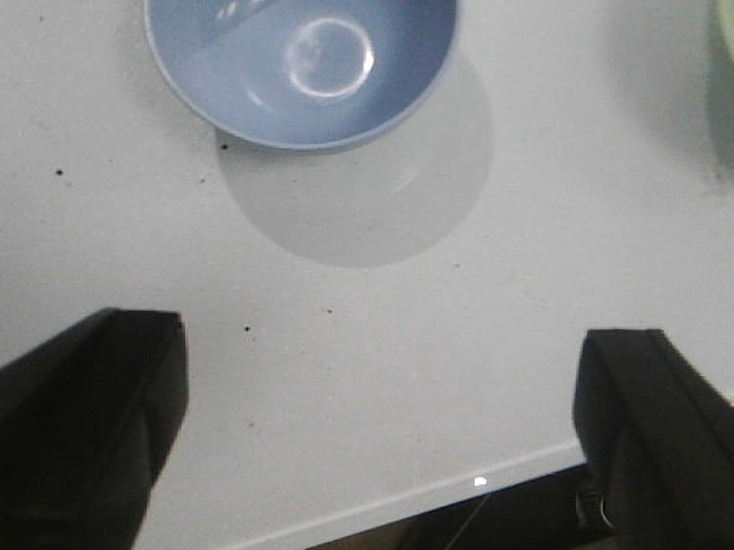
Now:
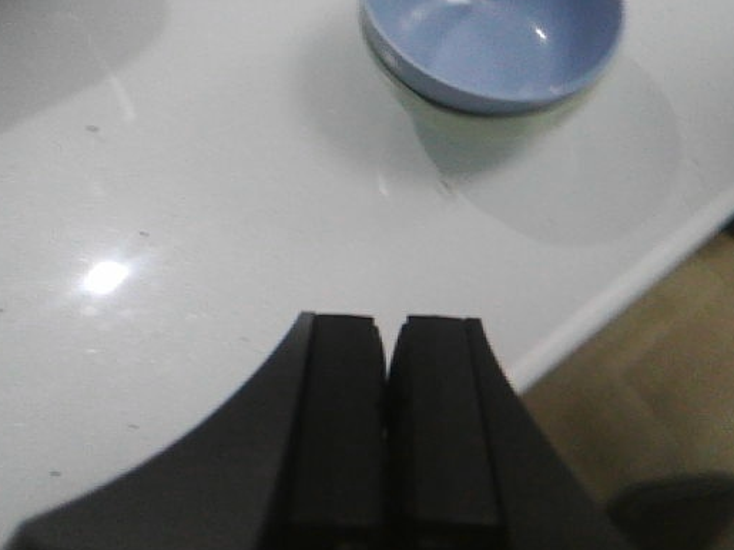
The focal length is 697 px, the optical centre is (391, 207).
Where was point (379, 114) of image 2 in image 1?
[671, 66]
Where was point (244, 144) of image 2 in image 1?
[514, 51]
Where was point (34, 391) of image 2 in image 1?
[253, 242]
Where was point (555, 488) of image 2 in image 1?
on the gripper
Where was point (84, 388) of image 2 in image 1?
[299, 257]
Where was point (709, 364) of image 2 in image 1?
out of view
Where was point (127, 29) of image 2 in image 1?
out of view
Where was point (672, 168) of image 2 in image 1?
out of view
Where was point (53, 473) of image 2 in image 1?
[254, 327]
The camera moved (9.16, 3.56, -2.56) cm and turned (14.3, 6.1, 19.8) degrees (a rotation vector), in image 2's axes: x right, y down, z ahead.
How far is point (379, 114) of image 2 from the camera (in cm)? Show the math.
Match in image 1: (671, 66)
Lens distortion: small
Without the rotation = (671, 66) rotated by (-14.3, -6.1, -19.8) degrees = (551, 172)
Shift in x = 551 - 379 = 172 px
Pixels from centre = 551 - 391 = 160 px
Depth = (focal length * move right - pixels from centre * move ahead) / shift = (697 * 9.16 - 160 * (-2.56)) / 172 = (6384.52 - (-409.6)) / 172 = 6794.12 / 172 = 39.5 cm
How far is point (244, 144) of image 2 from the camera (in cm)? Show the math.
Match in image 1: (514, 51)
Lens distortion: small
Without the rotation = (514, 51) rotated by (-14.3, -6.1, -19.8) degrees = (409, 206)
Shift in x = 409 - 244 = 165 px
Pixels from centre = 409 - 391 = 18 px
Depth = (focal length * move right - pixels from centre * move ahead) / shift = (697 * 9.16 - 18 * (-2.56)) / 165 = (6384.52 - (-46.08)) / 165 = 6430.6 / 165 = 39.0 cm
